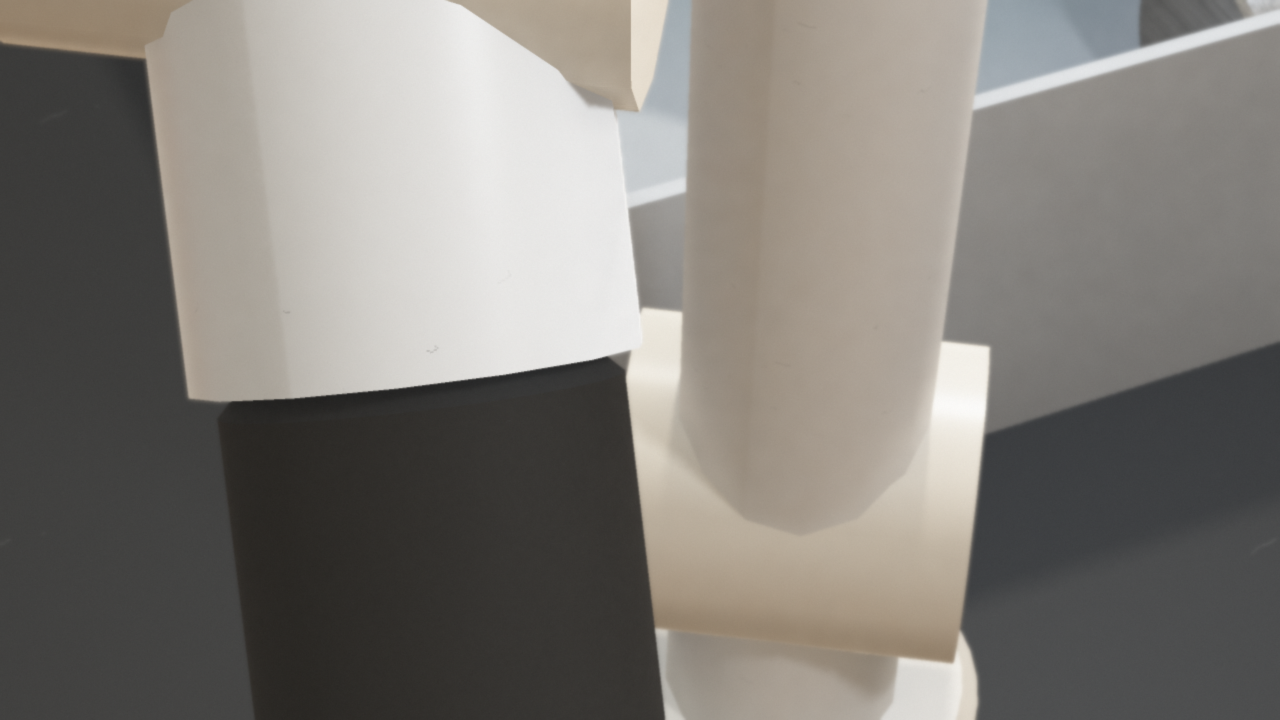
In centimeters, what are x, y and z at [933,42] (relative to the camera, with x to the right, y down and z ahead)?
(5.2, -5.6, 60.9)

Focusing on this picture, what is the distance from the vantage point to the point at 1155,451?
90.8 centimetres

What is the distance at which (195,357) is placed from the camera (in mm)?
400

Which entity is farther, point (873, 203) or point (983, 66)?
point (983, 66)

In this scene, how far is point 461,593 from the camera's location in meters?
0.388

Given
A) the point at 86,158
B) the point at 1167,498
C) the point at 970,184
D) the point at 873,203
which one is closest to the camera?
the point at 873,203

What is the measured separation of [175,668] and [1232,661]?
261 mm

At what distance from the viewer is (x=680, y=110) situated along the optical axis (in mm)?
991

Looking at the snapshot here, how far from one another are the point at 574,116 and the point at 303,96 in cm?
3.2

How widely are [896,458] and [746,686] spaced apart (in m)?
0.082

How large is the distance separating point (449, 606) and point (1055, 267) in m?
0.505

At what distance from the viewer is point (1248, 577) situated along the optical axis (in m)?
0.879

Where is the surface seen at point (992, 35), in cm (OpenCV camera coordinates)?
(10.3, -9.5, 101.7)

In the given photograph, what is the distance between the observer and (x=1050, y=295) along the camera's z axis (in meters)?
0.881

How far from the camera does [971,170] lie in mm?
834

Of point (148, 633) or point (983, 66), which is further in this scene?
point (983, 66)

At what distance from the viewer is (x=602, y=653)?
0.396 m

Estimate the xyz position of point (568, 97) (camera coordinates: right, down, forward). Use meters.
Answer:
(-0.008, -0.030, 0.391)

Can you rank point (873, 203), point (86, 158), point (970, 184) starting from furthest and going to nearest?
point (86, 158)
point (970, 184)
point (873, 203)

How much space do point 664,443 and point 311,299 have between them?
350 mm

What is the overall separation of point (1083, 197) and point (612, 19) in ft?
1.614

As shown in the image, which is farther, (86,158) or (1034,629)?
(86,158)

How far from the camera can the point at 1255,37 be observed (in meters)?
0.844
